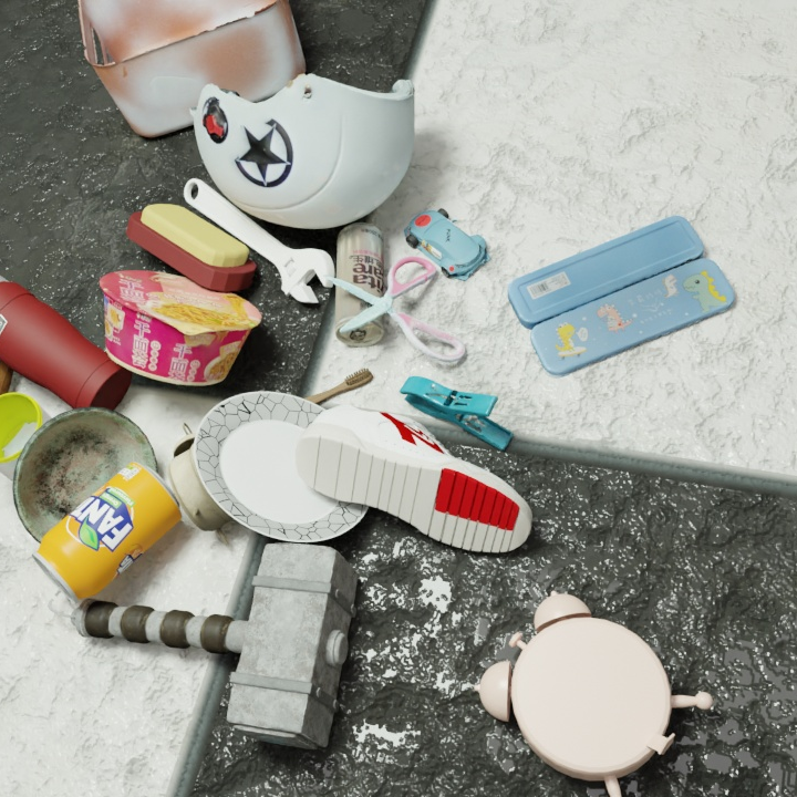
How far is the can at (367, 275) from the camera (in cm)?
113.7
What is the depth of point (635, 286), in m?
1.058
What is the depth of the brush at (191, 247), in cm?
120.3
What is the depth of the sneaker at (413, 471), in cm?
100.6
